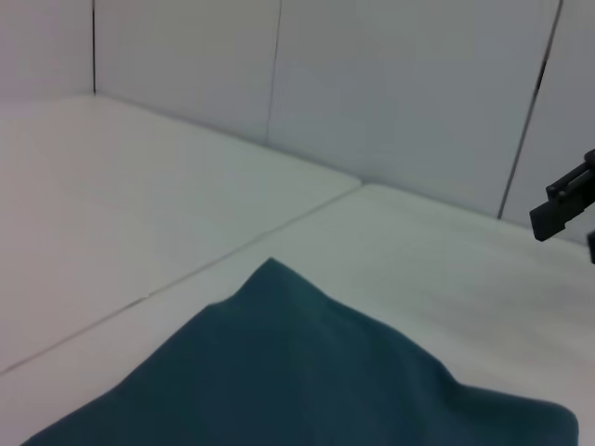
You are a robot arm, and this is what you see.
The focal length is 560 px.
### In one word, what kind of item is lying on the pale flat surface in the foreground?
Cloth

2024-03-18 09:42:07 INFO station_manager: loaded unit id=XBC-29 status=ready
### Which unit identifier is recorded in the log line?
XBC-29

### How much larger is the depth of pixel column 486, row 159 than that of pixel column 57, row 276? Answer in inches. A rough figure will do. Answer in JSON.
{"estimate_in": 11}

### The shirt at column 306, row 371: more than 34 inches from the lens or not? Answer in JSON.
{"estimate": false}

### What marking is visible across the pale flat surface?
A thin, straight seam runs diagonally across it.

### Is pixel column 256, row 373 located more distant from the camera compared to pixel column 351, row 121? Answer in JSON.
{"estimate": false}

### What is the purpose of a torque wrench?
A torque wrench is used to tighten a fastener to a specified torque.

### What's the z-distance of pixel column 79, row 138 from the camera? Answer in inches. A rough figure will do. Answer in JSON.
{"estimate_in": 33}

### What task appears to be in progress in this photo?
A gripper appears to be about to handle or fold a piece of dark fabric.

